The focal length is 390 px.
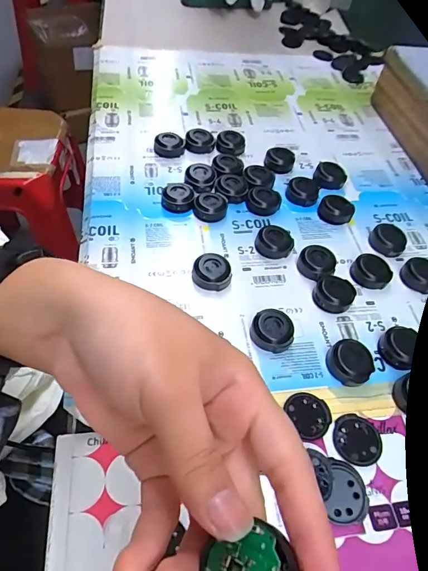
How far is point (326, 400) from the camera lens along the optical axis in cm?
26.1

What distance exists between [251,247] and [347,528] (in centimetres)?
20.9

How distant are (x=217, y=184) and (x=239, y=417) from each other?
10.46 inches

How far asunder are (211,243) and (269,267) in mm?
54

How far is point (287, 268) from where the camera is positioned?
0.33 m

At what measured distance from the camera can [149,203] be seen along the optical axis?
363mm

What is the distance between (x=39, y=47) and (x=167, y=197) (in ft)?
5.10

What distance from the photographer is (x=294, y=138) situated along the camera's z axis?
0.45 meters

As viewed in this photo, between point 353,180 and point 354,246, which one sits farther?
point 353,180

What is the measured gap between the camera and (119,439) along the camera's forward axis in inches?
6.15

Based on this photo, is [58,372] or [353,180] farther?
[353,180]

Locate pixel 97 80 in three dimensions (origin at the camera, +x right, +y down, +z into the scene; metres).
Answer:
(-0.142, -0.251, 0.483)

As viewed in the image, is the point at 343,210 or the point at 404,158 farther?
the point at 404,158

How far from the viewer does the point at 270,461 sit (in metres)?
0.13

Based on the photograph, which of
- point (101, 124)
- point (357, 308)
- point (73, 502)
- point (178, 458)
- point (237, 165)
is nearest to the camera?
point (178, 458)

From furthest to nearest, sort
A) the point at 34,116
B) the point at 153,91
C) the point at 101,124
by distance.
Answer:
the point at 34,116 → the point at 153,91 → the point at 101,124

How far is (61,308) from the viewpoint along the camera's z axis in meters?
0.16

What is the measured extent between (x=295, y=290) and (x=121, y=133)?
25.6cm

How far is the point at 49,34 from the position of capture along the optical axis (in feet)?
4.86

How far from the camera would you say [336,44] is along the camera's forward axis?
58.7 cm

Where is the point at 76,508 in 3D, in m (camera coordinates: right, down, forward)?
(-0.074, 0.120, 0.212)

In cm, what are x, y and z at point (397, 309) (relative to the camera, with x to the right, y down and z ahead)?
(14.3, 1.9, 30.9)

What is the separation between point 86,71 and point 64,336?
1.54 metres
